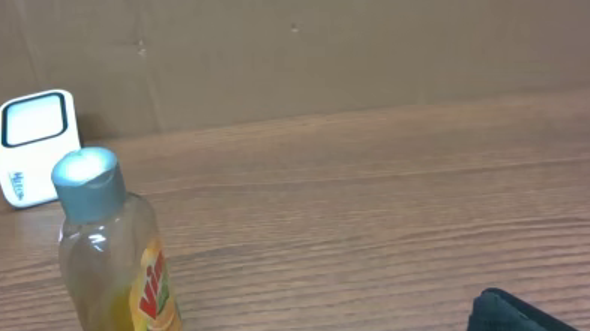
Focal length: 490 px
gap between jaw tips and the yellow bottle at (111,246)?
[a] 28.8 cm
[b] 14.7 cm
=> b
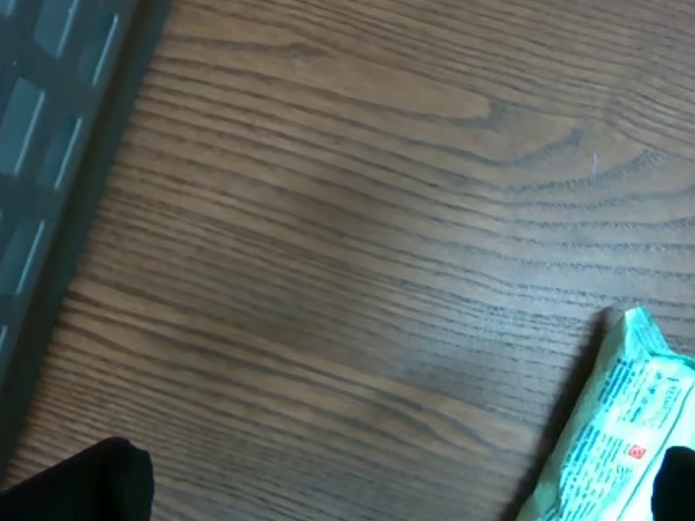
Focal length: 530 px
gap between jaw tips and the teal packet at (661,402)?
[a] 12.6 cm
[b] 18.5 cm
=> a
